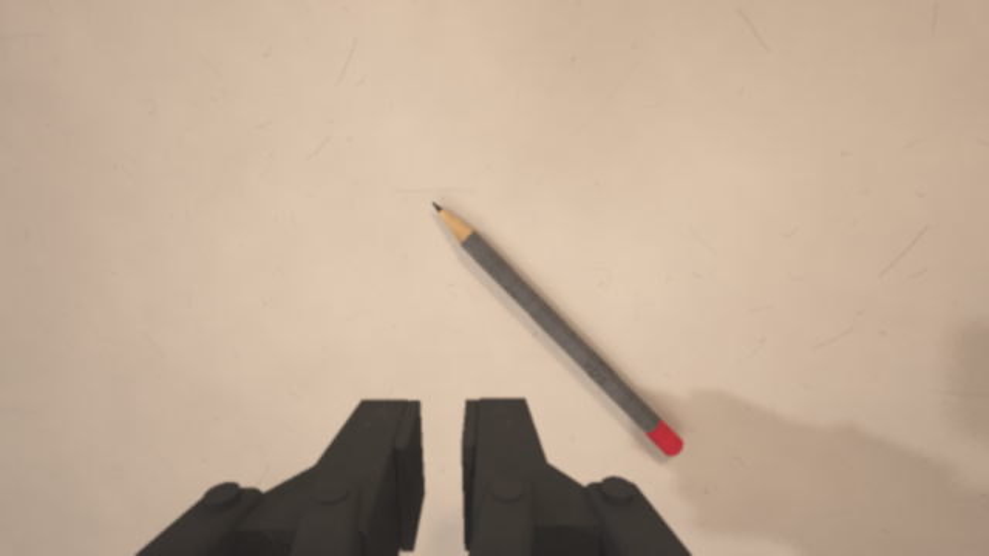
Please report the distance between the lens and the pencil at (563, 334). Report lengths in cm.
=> The pencil at (563, 334) is at a depth of 16.5 centimetres.
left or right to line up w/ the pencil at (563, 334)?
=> Aligning the TCP with the pencil at (563, 334) requires a shift to the right.
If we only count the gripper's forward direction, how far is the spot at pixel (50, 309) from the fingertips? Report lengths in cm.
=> For the fingertips to be even with the spot at pixel (50, 309), the arm must advance 13.3 centimetres.
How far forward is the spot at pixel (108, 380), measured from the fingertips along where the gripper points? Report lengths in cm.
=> Along the gripper's pointing direction, the spot at pixel (108, 380) lies ahead of the fingertips by 12.7 centimetres.
